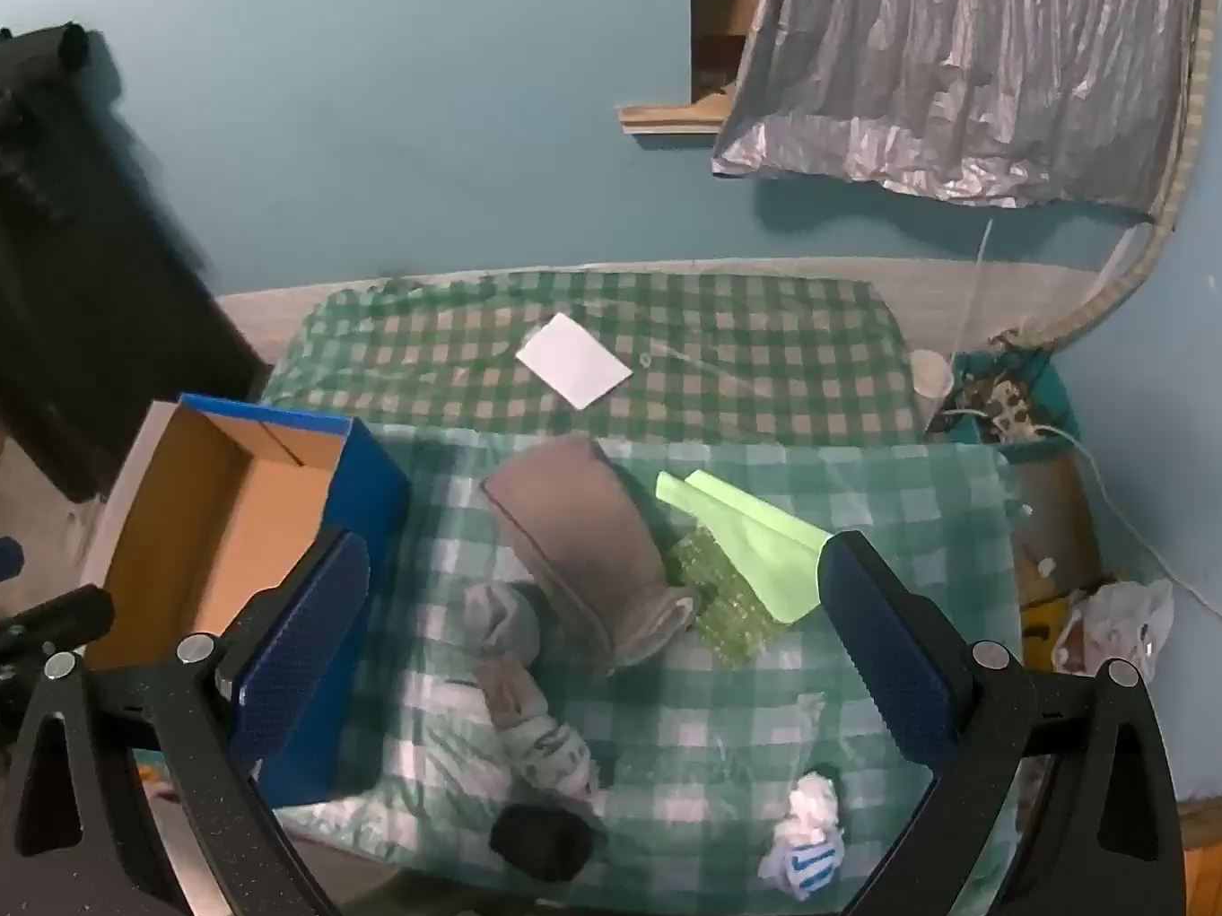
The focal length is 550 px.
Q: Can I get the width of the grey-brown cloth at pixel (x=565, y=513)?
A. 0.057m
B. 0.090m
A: B
